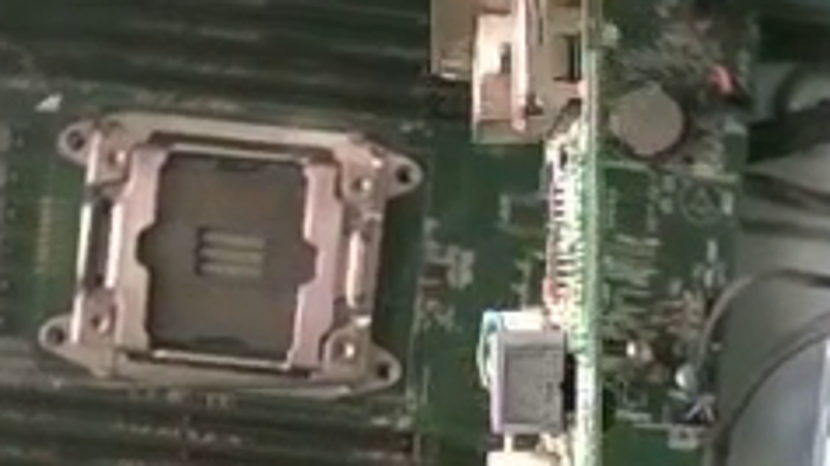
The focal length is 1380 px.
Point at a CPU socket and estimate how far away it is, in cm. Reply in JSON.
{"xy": [232, 233], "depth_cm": 39.1}
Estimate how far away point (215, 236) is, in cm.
39.1
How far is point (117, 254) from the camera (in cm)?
38.9
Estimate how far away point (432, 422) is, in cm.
39.5
